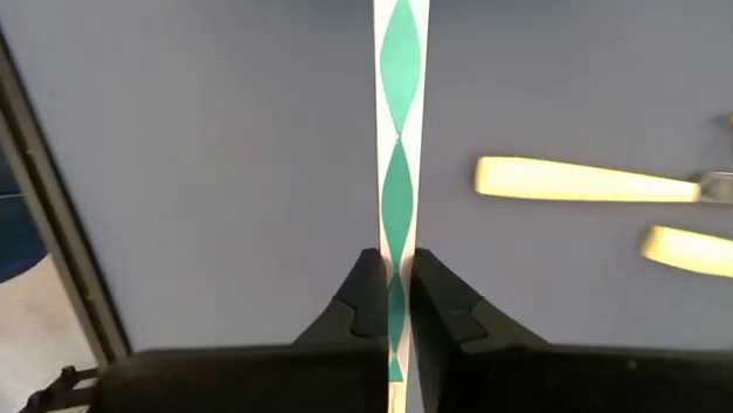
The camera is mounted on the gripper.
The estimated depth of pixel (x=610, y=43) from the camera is 7.1 in.
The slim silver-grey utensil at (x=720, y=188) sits 7.8 in from the camera.
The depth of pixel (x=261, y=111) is 7.5 in.
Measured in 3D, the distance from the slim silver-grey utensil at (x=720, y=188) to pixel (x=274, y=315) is 9.9 in.
